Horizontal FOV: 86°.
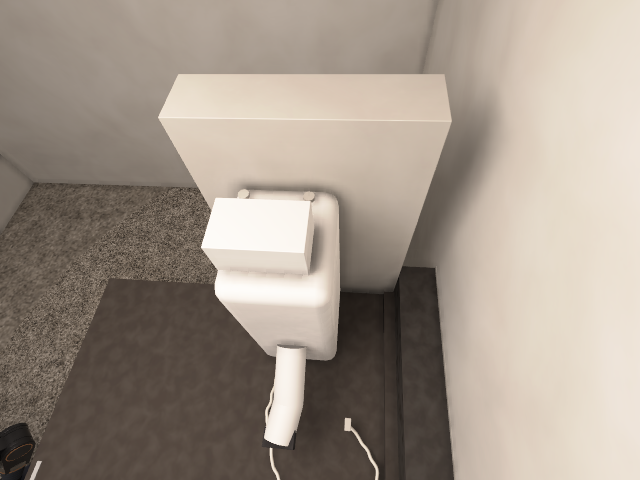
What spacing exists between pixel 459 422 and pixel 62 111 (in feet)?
8.44

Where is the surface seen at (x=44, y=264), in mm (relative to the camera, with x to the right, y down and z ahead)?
(-1887, 168, 2341)

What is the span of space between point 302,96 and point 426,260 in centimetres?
91.5

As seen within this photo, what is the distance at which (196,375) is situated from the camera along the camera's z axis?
1.25 m

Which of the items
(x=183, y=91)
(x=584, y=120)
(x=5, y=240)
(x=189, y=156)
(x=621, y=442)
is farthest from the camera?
(x=5, y=240)

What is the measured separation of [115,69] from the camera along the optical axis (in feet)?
5.84

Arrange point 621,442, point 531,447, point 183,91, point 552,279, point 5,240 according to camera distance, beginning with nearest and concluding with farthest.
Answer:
point 621,442 < point 552,279 < point 531,447 < point 183,91 < point 5,240

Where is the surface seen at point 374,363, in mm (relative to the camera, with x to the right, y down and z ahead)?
(196, 444, 1231)

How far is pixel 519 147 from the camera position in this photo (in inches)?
25.17

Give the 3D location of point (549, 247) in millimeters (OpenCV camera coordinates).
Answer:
(354, 12, 528)

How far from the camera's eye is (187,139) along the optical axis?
2.384ft

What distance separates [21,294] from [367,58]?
8.425 feet

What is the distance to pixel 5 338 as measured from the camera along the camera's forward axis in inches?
82.31

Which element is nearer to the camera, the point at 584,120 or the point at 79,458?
the point at 584,120

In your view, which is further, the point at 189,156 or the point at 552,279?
the point at 189,156

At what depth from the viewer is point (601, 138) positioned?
1.400 ft

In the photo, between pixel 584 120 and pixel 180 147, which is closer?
pixel 584 120

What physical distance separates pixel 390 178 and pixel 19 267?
2.73 metres

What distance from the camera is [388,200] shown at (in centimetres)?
84.9

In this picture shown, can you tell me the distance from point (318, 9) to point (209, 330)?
139.8 centimetres

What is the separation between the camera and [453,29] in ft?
3.72

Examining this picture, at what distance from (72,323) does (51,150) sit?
1.22 meters

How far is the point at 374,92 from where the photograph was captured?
68.1 centimetres
